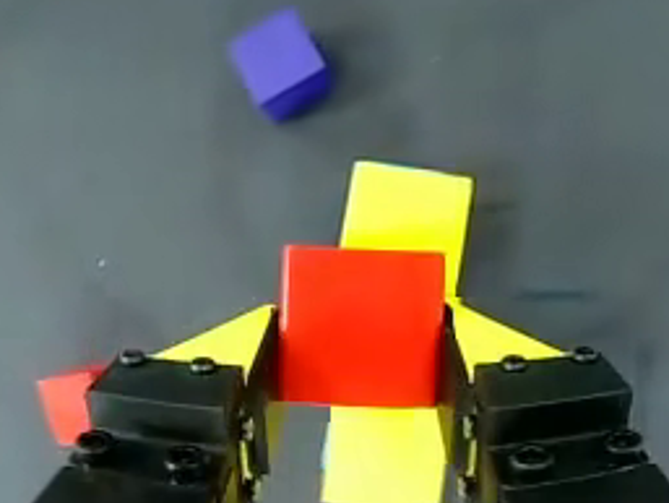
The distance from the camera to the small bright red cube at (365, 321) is 0.11 m.
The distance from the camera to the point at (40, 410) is 0.24 m.
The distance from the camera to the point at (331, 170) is 0.23 m.
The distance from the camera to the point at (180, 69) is 0.23 m.
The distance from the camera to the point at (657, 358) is 0.21 m.
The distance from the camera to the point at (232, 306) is 0.23 m.
